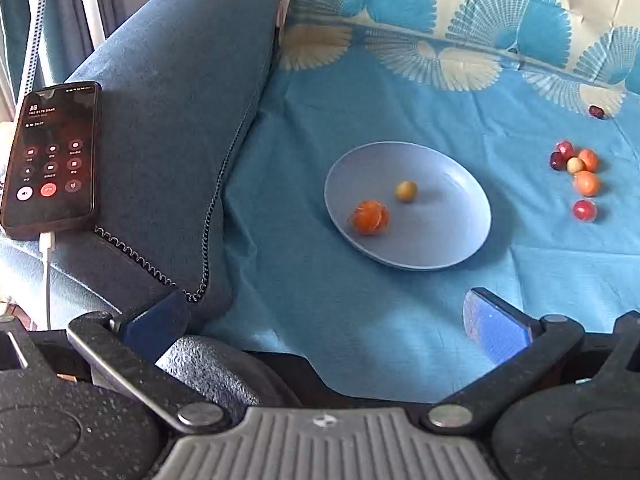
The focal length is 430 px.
Query: If this image were shown on a transparent display and viewed from its front, is the phone to the left or right of the small yellow fruit seen at (405, 192)?
a) right
b) left
Result: b) left
Query: If this photo were mirrored left-to-right, would the small yellow fruit seen at (405, 192) then appear to the left of the phone?
a) yes
b) no
Result: a) yes
Query: Which way should the camera pan to bring the pale blue plate seen at (430, 233) to the middle of the frame: left or right?
a) left
b) right
Result: b) right
Query: If I'm setting the orange fruit seen at (370, 217) down, will it need less room than the pale blue plate seen at (430, 233)?
a) yes
b) no
Result: a) yes
